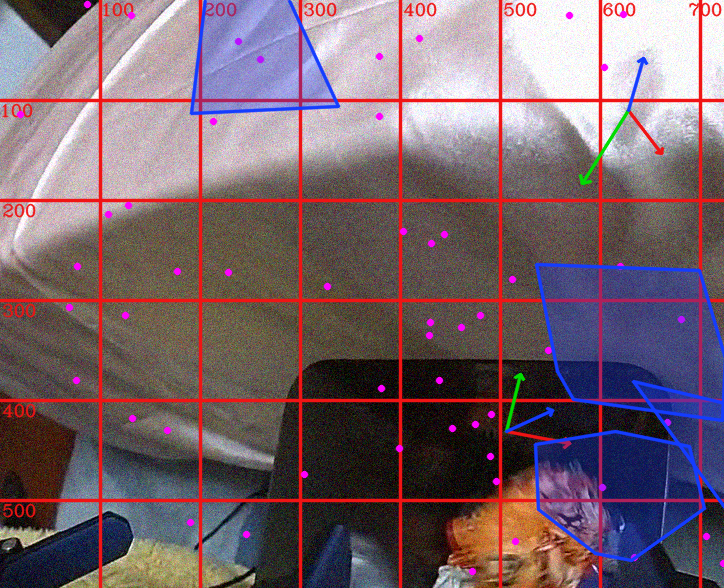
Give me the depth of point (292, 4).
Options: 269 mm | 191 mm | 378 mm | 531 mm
191 mm
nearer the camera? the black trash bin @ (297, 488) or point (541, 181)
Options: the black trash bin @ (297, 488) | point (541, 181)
point (541, 181)
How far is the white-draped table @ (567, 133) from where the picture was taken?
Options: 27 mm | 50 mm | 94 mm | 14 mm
94 mm
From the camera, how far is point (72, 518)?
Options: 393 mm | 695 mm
695 mm
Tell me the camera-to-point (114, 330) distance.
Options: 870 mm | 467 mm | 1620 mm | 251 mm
251 mm
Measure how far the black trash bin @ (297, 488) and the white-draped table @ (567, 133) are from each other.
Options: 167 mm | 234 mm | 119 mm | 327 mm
234 mm
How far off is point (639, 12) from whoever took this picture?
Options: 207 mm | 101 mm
101 mm
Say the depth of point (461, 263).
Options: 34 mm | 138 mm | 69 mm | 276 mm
138 mm
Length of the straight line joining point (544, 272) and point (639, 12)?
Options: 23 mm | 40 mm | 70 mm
70 mm
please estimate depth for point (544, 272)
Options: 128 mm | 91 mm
128 mm
